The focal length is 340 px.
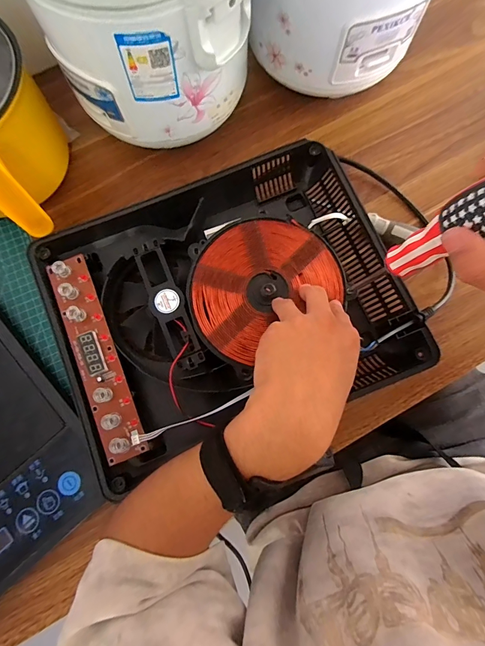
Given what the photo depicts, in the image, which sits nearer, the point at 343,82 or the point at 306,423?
the point at 306,423

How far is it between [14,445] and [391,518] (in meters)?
0.391

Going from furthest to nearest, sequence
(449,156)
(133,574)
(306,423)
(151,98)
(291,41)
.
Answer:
(449,156) → (291,41) → (151,98) → (133,574) → (306,423)

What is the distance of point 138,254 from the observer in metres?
0.366

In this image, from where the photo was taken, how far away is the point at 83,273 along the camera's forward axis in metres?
0.358

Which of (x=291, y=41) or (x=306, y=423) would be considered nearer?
(x=306, y=423)

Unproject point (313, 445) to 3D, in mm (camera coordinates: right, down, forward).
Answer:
(43, 74, 208)

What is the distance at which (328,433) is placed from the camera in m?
0.213

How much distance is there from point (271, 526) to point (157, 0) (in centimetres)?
57.5

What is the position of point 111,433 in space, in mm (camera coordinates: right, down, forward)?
(-124, 105, 325)

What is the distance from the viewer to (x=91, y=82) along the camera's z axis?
1.087 ft

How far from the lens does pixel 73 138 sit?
44.6 cm

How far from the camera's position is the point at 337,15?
33.8 cm

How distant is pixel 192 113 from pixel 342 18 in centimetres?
17.2

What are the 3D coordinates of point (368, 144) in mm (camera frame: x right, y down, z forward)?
(160, -227, 440)

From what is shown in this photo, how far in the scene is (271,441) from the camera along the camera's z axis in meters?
0.208

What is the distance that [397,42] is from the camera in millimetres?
377

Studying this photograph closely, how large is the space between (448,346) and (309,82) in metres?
0.347

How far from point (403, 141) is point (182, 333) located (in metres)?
0.373

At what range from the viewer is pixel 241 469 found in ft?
0.707

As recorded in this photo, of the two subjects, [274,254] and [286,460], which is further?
[274,254]

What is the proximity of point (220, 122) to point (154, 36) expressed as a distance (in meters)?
0.128

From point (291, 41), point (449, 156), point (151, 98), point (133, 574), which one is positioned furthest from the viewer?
point (449, 156)
